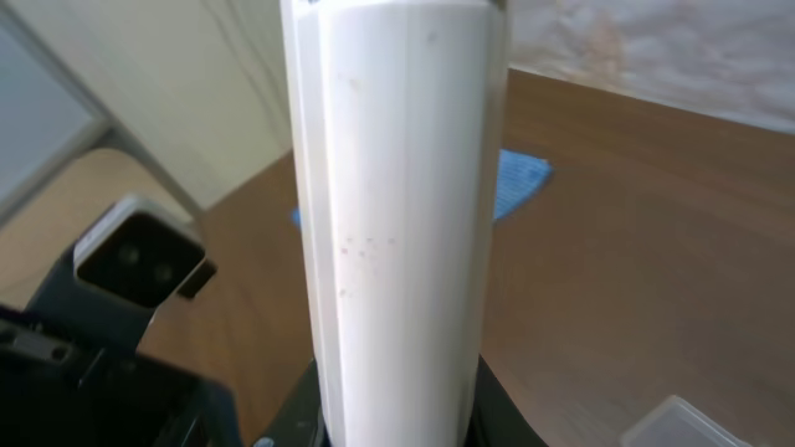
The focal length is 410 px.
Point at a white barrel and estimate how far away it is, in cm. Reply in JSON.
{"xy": [395, 61], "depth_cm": 4.6}
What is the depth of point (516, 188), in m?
0.539
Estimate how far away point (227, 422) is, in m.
0.210
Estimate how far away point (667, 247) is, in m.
0.415
